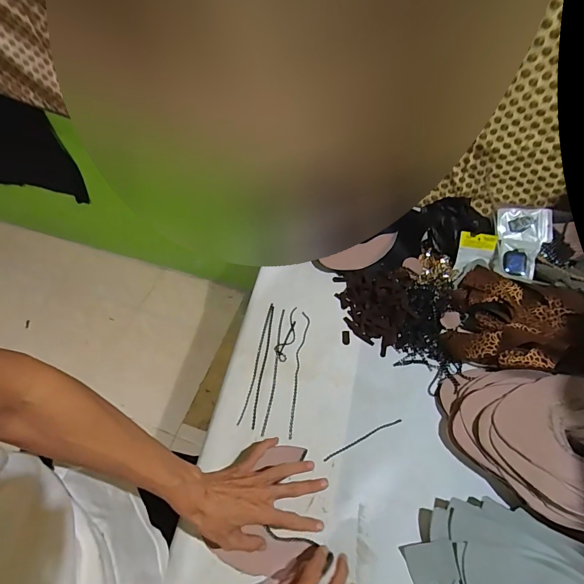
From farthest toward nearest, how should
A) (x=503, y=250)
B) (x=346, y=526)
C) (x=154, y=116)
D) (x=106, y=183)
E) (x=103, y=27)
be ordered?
1. (x=106, y=183)
2. (x=154, y=116)
3. (x=103, y=27)
4. (x=503, y=250)
5. (x=346, y=526)

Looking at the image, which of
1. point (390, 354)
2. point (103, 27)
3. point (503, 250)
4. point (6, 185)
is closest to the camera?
point (390, 354)

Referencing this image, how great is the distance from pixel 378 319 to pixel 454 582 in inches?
15.40

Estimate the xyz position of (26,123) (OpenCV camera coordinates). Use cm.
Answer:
(-91.9, -58.0, 125.1)

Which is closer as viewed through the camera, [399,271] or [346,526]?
[346,526]

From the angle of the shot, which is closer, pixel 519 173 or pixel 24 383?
pixel 24 383

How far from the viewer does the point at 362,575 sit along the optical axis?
0.492m

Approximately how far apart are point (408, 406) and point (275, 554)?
0.301m

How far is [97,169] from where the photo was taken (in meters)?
1.328

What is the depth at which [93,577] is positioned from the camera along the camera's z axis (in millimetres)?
318

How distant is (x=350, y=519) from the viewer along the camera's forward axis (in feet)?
1.728

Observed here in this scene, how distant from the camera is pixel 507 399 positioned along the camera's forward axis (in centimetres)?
57.6

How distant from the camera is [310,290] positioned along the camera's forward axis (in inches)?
28.82

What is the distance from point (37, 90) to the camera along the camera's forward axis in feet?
3.330

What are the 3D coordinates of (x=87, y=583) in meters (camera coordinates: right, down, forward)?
(-0.178, 0.253, 0.313)

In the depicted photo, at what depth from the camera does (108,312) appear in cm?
161.7

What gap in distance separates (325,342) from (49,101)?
1.063 meters

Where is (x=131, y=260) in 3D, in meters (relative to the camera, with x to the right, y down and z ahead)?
(-0.777, -0.154, 1.756)

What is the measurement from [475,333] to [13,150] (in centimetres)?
172.7

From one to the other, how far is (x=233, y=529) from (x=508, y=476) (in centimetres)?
39.4

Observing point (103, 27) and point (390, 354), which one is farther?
point (103, 27)

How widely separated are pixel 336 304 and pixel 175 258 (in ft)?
4.119

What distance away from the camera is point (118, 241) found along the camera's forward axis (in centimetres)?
170.7
